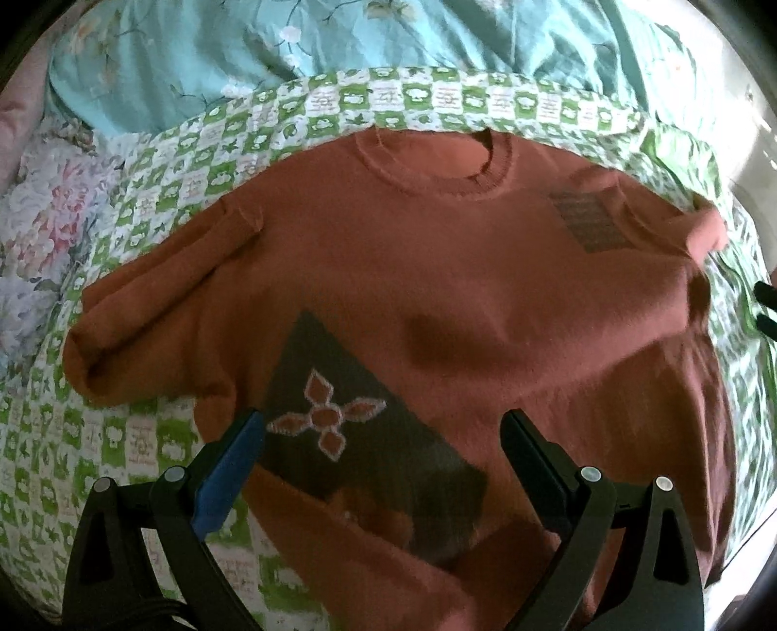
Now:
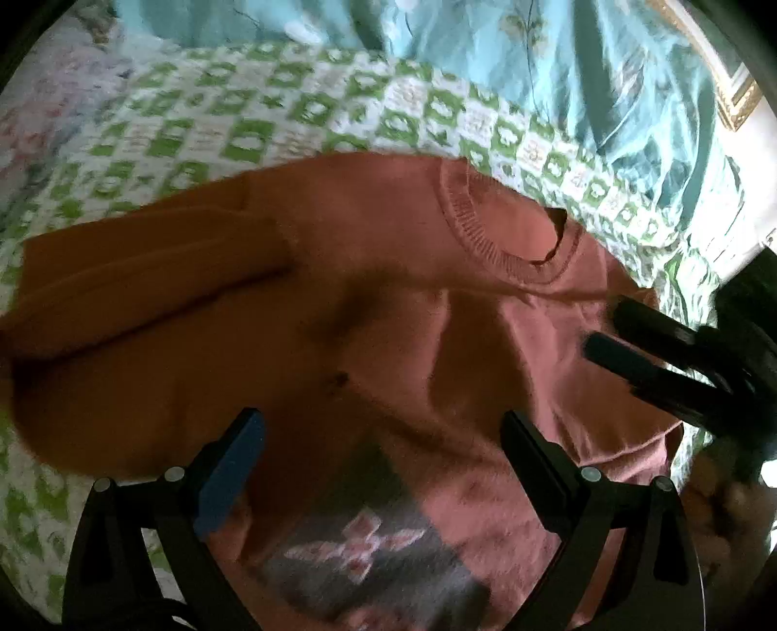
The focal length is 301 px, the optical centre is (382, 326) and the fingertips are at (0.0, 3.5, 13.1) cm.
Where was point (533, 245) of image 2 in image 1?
[461, 164]
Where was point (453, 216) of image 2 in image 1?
[377, 168]
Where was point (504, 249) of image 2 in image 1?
[432, 176]
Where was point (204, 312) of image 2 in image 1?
[207, 284]
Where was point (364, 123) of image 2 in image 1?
[296, 134]
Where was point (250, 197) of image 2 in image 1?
[228, 210]
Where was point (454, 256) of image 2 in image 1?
[386, 194]
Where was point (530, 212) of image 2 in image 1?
[448, 141]
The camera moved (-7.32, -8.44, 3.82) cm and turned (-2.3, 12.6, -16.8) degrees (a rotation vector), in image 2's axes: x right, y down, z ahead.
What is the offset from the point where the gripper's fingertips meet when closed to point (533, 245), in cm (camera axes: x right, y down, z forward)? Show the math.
Same point in image 1: (461, 164)
Lens distortion: significant, but it mostly cancels in the depth
Without the rotation = (461, 164) rotated by (2.3, -12.6, 16.8) degrees = (438, 176)
Parallax in x = 438 - 533 = -95 px
Pixels from centre = 438 - 382 = 56 px
Depth = (focal length * move right - pixels from centre * move ahead) / parallax = (301 * (-7.32) - 56 * 3.82) / (-95) = (-2203.32 - 213.92) / (-95) = -2417.24 / (-95) = 25.4 cm
Right of the camera ~ 14.5 cm
Down from the camera ~ -7.8 cm
From the fingertips = (right, down, depth) - fingertips = (14.5, -7.8, 25.4) - (0.0, 3.5, 13.1) = (14.5, -11.3, 12.3) cm
Between the fingers? no
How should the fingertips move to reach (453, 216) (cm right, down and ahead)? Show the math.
Same point in image 1: (377, 168)
Lens distortion: significant, but it mostly cancels in the depth
Without the rotation = (377, 168) rotated by (2.3, -12.6, 16.8) degrees = (360, 146)
Parallax in x = 360 - 453 = -93 px
Pixels from centre = 360 - 382 = -22 px
Depth = (focal length * move right - pixels from centre * move ahead) / parallax = (301 * (-7.32) - (-22) * 3.82) / (-93) = (-2203.32 - (-84.04)) / (-93) = -2119.28 / (-93) = 22.8 cm
Right of the camera ~ 5.8 cm
Down from the camera ~ -9.0 cm
From the fingertips = (right, down, depth) - fingertips = (5.8, -9.0, 22.8) - (0.0, 3.5, 13.1) = (5.8, -12.5, 9.7) cm
Between the fingers? no
